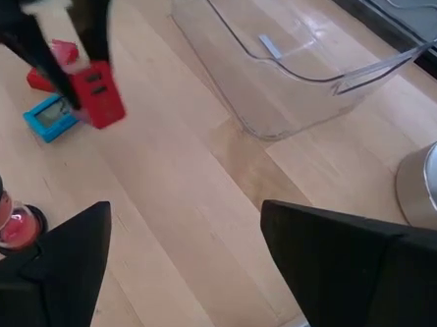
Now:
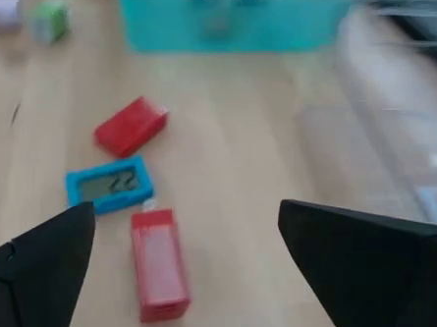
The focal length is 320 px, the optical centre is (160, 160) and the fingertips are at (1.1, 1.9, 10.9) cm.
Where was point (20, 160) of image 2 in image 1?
out of view
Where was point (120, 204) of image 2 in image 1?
[73, 120]
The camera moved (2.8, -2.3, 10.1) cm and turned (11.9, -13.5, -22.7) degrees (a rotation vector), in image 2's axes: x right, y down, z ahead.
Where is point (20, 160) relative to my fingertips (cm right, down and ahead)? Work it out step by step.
In image 1: out of view, so can't triangulate
Estimated depth ≈ 27.1 cm
Right of the camera = (x - centre x) × depth / focal length = (20 - 160) × 27.1 / 320 = -11.9 cm
Down from the camera = (y - centre y) × depth / focal length = (160 - 160) × 27.1 / 320 = 0.0 cm
Offset = (right, down, depth) - fingertips = (-11.9, 0.0, 27.1) - (1.1, 1.9, 10.9) = (-13.0, -1.9, 16.2) cm
Between the fingers? no
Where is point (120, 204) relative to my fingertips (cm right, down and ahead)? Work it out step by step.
In image 1: (73, 120)
Lens distortion: small
Without the rotation = (73, 120) rotated by (-11.9, 13.5, 22.7) degrees = (158, 171)
Shift in x = 158 - 120 = 38 px
Pixels from centre = 158 - 160 = -2 px
Depth = (focal length × move right - pixels from centre × move ahead) / shift = (320 × 2.8 - (-2) × 10.1) / 38 = (896 - (-20.2)) / 38 = 916.2 / 38 = 24.1 cm
Right of the camera = (x - centre x) × depth / focal length = (120 - 160) × 24.1 / 320 = -3.0 cm
Down from the camera = (y - centre y) × depth / focal length = (204 - 160) × 24.1 / 320 = 3.3 cm
Offset = (right, down, depth) - fingertips = (-3.0, 3.3, 24.1) - (1.1, 1.9, 10.9) = (-4.1, 1.4, 13.2) cm
Between the fingers? no
